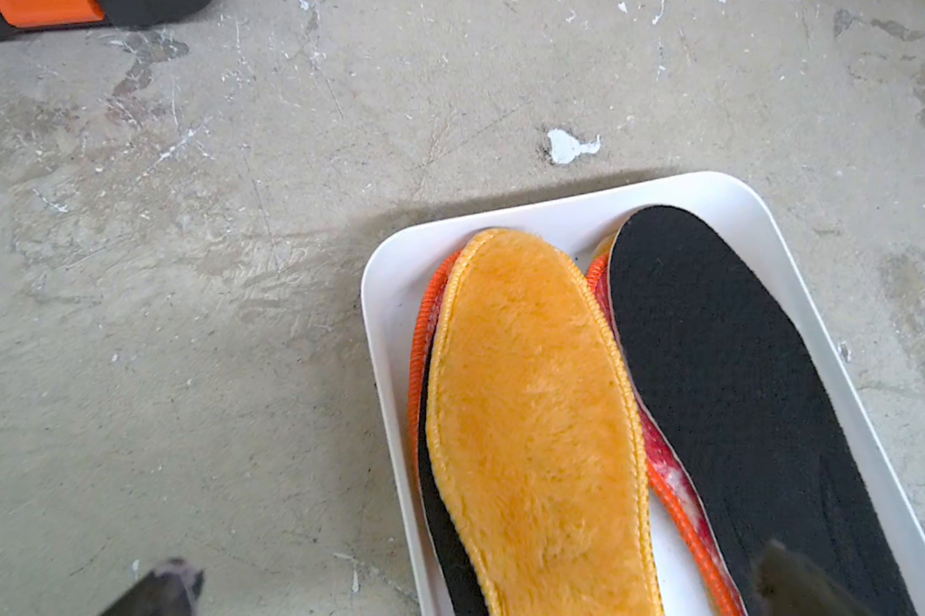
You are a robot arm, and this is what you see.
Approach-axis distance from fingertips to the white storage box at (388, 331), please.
About 0.151 meters.
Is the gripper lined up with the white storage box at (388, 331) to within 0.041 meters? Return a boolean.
False
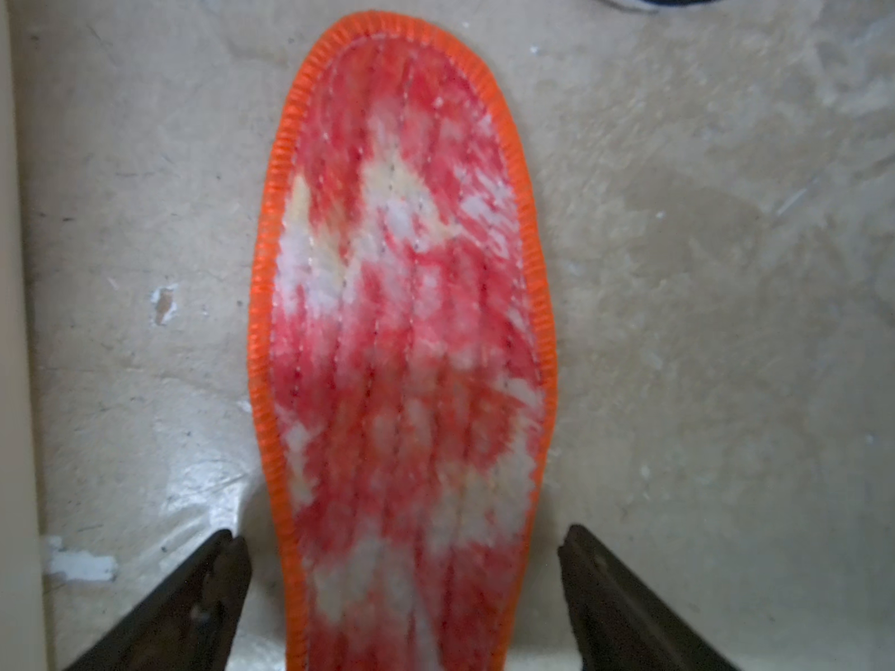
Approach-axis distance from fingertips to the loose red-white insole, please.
About 0.020 meters.
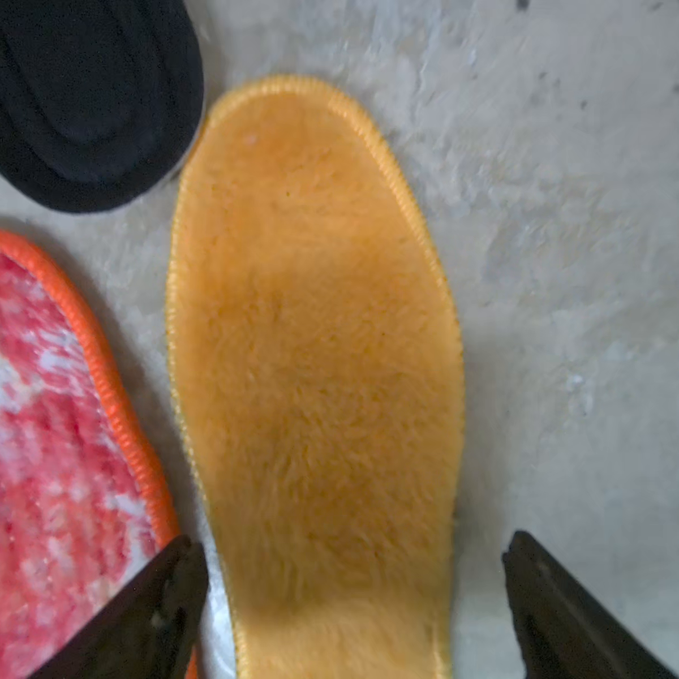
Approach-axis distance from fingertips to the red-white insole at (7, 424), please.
About 0.021 meters.
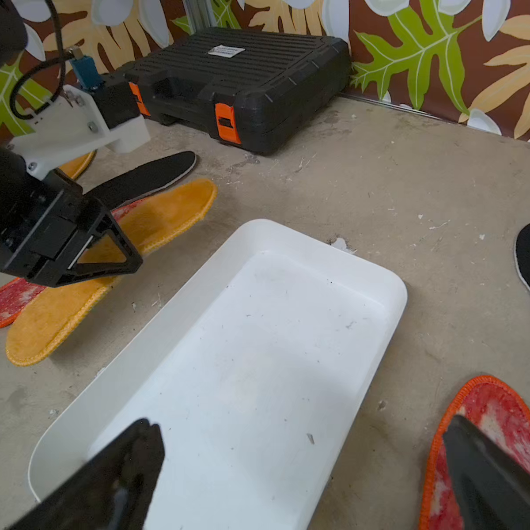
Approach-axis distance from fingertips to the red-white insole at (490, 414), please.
About 0.096 meters.
